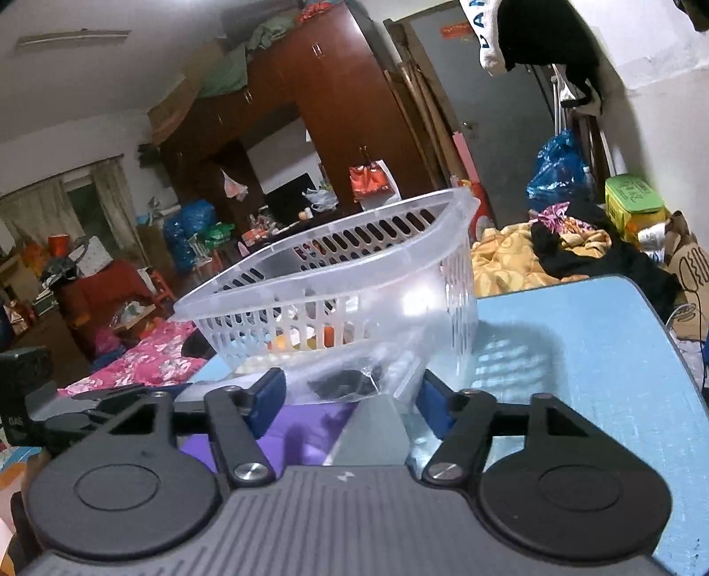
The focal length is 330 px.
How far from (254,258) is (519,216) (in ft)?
7.95

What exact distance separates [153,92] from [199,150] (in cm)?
133.7

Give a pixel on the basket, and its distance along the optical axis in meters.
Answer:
(337, 275), 0.178 meters

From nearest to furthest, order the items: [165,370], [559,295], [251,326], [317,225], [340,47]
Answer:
1. [251,326]
2. [559,295]
3. [165,370]
4. [340,47]
5. [317,225]

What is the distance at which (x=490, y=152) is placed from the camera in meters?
2.17

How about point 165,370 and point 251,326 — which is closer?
point 251,326

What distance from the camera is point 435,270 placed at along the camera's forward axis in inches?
7.03

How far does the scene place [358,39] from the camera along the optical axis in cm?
185.7

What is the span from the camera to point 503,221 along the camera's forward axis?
235.3cm

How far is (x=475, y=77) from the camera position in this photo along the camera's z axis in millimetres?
1930

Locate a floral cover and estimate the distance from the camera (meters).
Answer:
(146,359), 1.350 meters

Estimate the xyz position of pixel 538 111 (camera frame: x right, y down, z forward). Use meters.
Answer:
(1.383, -1.365, 1.883)

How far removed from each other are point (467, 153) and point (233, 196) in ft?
7.21

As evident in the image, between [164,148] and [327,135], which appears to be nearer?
[327,135]

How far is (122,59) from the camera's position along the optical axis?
6.618 ft

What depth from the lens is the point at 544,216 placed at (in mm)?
1042

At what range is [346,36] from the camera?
1875 mm

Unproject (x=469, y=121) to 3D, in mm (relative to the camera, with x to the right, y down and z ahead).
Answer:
(882, -1311, 2121)

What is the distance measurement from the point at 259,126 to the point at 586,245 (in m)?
2.74
